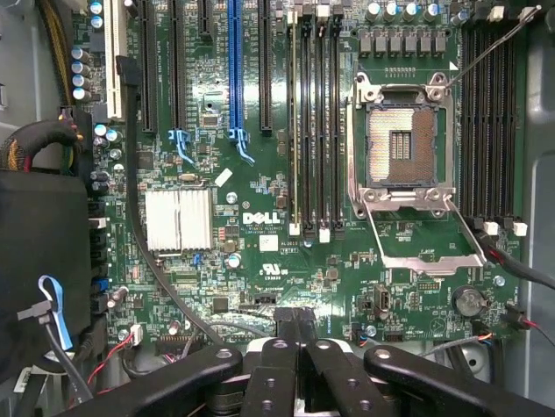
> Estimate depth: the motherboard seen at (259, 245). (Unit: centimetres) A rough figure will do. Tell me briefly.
I'd estimate 25 cm.
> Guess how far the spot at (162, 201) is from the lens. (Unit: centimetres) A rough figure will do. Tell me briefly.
24 cm.
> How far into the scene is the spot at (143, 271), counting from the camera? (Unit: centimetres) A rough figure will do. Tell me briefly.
Somewhere near 25 cm.
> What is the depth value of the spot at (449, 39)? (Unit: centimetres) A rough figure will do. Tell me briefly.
24 cm from the camera.
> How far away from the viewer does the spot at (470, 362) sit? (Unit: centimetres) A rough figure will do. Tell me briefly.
Around 27 cm.
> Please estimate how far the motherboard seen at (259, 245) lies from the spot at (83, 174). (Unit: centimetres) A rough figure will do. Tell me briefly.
About 13 cm apart.
